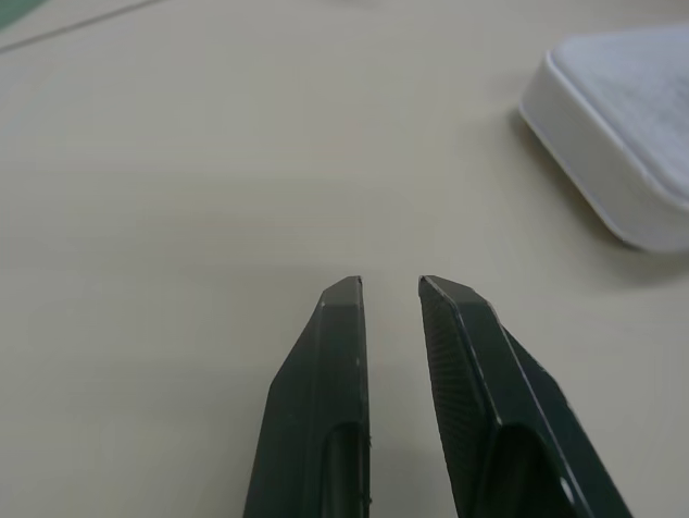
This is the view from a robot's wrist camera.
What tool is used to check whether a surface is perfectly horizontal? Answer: A spirit level.
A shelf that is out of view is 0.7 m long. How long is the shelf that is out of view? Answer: The shelf is 0.7 m long.
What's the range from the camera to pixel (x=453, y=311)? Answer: Along the camera's viewing axis, pixel (x=453, y=311) is 2.9 in out.
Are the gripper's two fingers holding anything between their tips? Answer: No, nothing.
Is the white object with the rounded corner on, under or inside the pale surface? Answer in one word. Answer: On
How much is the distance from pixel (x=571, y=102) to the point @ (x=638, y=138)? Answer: As the crow flies, pixel (x=571, y=102) to the point @ (x=638, y=138) is 1.0 in.
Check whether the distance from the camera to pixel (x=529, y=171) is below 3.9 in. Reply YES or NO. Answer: NO
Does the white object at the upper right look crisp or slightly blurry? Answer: Slightly blurry.
